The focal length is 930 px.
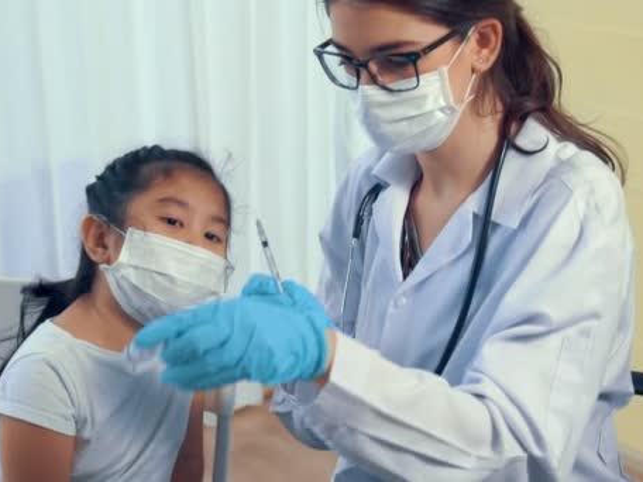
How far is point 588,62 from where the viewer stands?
2.15 metres

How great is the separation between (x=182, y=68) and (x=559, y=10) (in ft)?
2.91

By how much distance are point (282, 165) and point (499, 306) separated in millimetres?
1405

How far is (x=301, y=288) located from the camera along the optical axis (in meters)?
0.94

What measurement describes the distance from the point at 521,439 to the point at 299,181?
1.55 meters

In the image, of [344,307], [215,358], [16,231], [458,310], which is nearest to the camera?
[215,358]

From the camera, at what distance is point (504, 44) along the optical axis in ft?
3.93

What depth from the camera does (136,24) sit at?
199 centimetres

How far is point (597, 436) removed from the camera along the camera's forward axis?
47.4 inches

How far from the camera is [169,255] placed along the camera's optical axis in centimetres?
122

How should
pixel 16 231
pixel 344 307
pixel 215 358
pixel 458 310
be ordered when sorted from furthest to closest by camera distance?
pixel 16 231 → pixel 344 307 → pixel 458 310 → pixel 215 358

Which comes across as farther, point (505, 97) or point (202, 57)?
point (202, 57)

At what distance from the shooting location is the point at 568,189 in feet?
3.57

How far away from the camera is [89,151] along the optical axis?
1995 mm

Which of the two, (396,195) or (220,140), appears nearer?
(396,195)

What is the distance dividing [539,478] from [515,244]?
0.28 m

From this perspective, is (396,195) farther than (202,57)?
No

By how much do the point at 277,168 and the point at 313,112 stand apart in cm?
18

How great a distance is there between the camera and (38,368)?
1.20m

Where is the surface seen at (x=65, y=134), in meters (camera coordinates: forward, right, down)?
(1.95, -0.53, -0.22)

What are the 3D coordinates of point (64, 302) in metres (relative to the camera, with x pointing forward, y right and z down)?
(1.38, -0.38, 0.09)

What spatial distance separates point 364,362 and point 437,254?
1.02ft

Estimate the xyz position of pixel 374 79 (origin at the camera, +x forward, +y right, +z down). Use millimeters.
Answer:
(1129, 64, -196)
